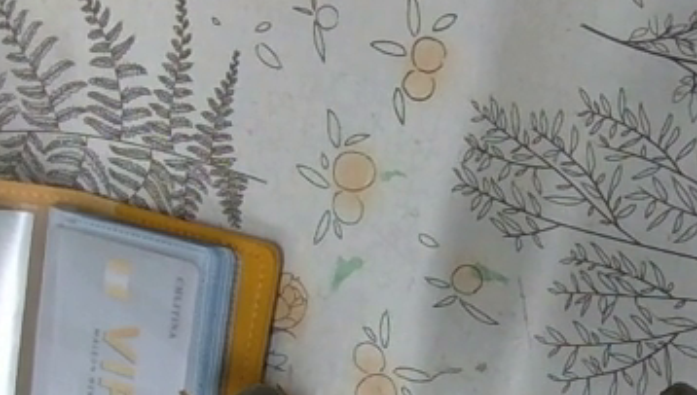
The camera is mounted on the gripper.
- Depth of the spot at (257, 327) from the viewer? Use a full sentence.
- The camera sees the spot at (257, 327) at a depth of 24.4 centimetres.
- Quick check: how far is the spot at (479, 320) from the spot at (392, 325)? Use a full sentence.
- Going straight from the spot at (479, 320) to the spot at (392, 325) covers 2.5 centimetres.
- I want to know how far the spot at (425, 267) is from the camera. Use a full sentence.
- The spot at (425, 267) is at a depth of 22.3 centimetres.
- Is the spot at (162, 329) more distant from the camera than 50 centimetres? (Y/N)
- N.
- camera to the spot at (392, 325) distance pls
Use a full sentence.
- The spot at (392, 325) lies at roughly 22.8 centimetres from the camera.
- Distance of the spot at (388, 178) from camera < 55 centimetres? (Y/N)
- Y.
